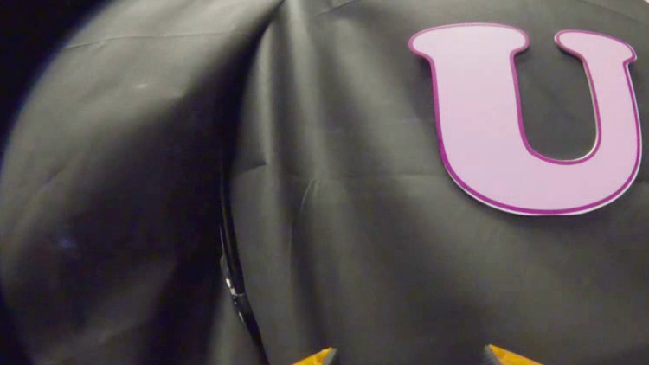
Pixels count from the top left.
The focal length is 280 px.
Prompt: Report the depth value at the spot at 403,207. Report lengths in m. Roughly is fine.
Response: Approx. 0.33 metres.

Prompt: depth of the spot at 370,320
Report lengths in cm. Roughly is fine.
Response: Approx. 32 centimetres.

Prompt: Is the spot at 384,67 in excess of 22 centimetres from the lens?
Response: Yes.

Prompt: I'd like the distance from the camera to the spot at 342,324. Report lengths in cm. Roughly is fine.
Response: Approx. 34 centimetres.

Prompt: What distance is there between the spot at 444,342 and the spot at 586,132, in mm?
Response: Approx. 370 millimetres.

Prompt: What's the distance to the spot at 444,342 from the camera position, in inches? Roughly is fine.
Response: Approx. 11 inches.

